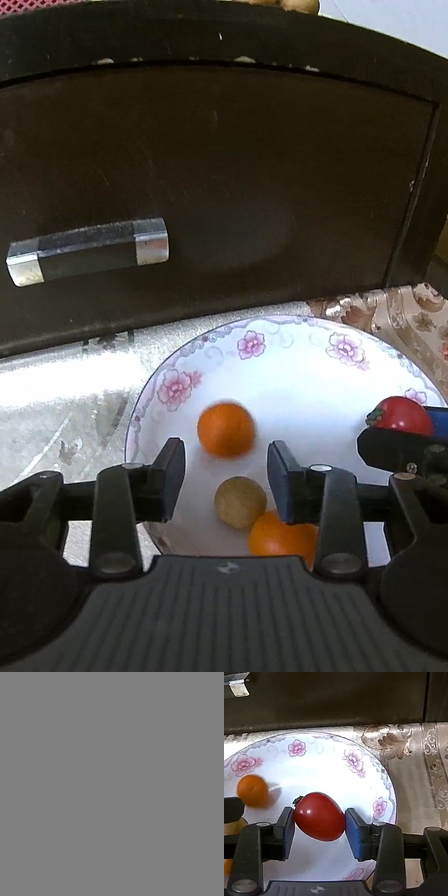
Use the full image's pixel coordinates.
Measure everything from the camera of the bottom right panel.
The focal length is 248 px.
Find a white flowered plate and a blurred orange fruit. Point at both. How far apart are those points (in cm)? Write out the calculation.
White flowered plate: pixel (384, 775), depth ≈ 19.3 cm
Blurred orange fruit: pixel (252, 790), depth ≈ 22.2 cm
Difference in the image plane ≈ 11.5 cm
Depth difference = 22.2 − 19.3 = 2.9 cm
Total distance = √(difference in the image plane² + depth difference²) = √(11.5² + 2.9²) = 11.9 cm
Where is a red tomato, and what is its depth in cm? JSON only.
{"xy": [319, 815], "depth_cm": 13.7}
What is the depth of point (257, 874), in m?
0.062
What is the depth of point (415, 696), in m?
0.238
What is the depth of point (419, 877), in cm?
15.5
